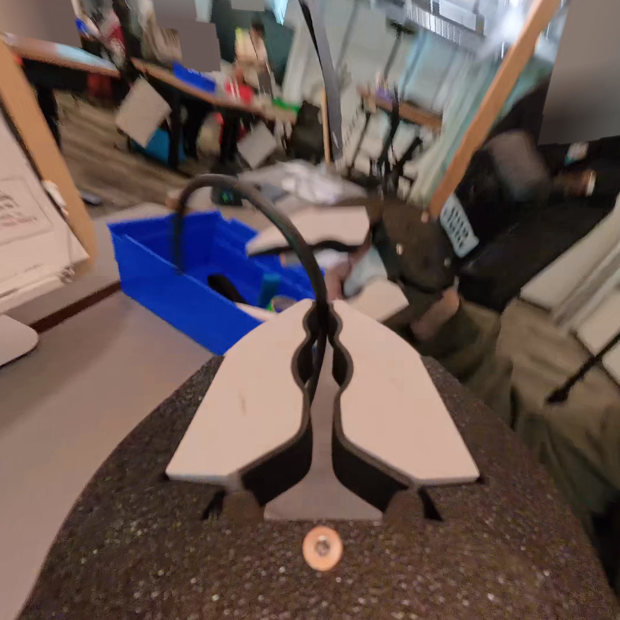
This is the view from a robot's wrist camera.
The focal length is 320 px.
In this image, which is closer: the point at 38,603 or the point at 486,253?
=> the point at 38,603
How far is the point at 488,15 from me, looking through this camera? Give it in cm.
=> 472.7 centimetres
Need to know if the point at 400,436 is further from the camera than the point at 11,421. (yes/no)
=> no
